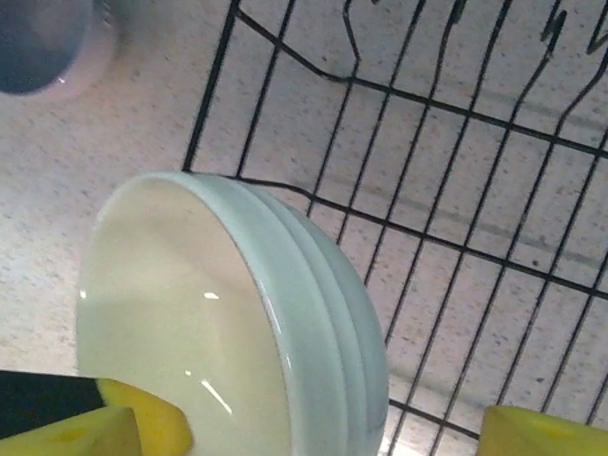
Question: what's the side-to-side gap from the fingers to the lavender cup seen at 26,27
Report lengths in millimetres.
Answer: left by 216 millimetres

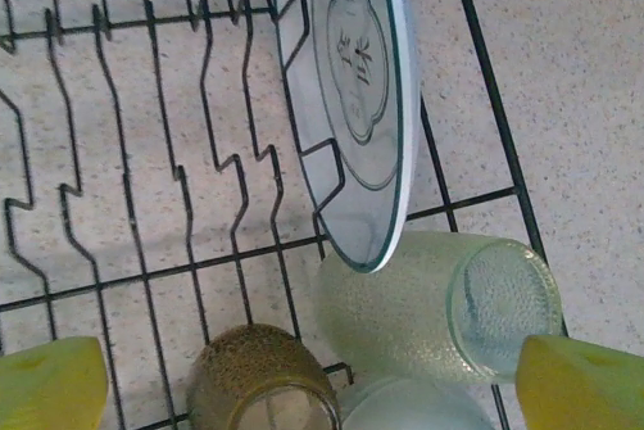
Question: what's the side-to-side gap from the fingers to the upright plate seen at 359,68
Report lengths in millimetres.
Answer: right by 25 millimetres

